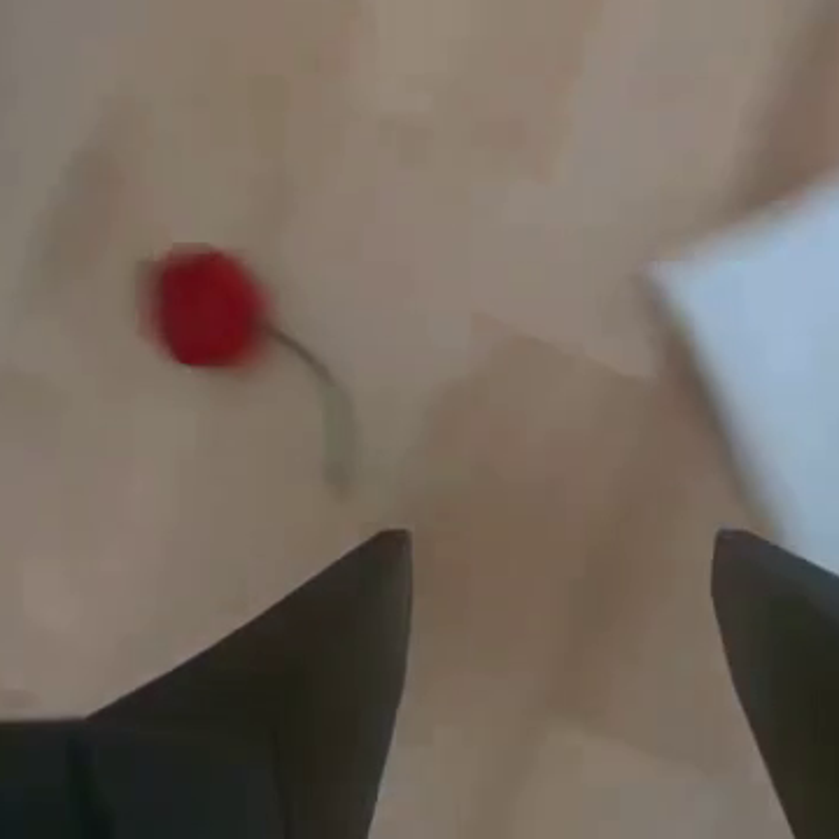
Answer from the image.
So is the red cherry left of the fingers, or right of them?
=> left
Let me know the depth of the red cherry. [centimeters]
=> approximately 15.8 cm
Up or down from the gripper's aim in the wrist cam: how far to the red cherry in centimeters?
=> 2.4 cm up
